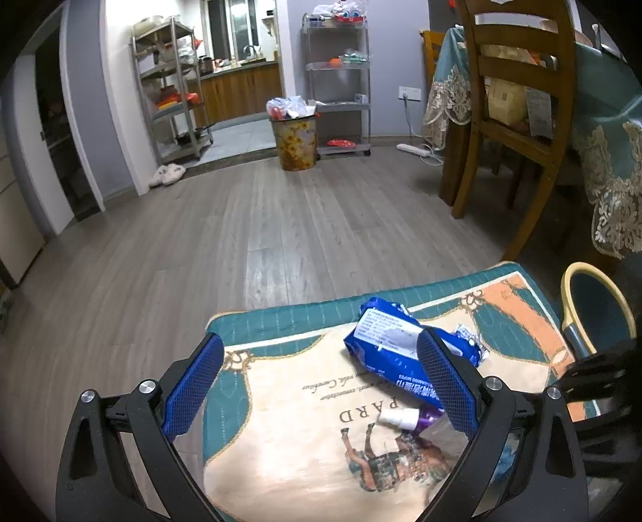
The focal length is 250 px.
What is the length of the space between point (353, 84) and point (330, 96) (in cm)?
17.3

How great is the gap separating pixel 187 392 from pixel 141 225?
4.322ft

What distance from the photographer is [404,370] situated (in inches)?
8.41

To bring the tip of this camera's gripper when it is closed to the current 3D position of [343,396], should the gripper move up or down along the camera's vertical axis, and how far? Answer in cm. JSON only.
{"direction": "down", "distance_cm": 10.3}

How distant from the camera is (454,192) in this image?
86.4 cm

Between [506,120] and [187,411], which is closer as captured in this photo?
[187,411]

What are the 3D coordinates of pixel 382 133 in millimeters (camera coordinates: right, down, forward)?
(406, -885, 1455)

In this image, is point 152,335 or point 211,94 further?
point 211,94

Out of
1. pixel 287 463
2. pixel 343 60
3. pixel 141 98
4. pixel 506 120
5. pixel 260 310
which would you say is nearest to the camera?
pixel 287 463

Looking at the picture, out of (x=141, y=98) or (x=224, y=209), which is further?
(x=141, y=98)

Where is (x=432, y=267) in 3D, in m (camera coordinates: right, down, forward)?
(0.324, 0.007, 0.672)

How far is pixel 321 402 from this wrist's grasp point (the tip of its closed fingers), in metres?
0.146

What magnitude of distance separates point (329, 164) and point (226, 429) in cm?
131.4

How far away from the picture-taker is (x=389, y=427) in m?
0.204

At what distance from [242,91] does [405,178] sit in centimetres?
255.4

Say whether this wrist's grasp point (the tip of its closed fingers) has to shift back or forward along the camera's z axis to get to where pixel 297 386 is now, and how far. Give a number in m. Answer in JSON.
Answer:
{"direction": "forward", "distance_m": 0.112}

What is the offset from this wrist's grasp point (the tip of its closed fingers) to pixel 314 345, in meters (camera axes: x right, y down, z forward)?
(-0.008, 0.059, 0.147)

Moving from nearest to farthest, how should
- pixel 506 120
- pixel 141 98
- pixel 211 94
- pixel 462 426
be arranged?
pixel 462 426
pixel 506 120
pixel 141 98
pixel 211 94

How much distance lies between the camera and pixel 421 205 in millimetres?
922

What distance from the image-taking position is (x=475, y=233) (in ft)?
2.549

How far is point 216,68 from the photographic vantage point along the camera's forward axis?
232.3cm

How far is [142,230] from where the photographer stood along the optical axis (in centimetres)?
96.9

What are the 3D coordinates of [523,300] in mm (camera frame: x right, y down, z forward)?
(312, 55, 285)

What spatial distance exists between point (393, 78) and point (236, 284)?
1.509 meters

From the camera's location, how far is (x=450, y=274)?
64.5 centimetres

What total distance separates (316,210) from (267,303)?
45.2 cm

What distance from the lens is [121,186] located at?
124.6 cm
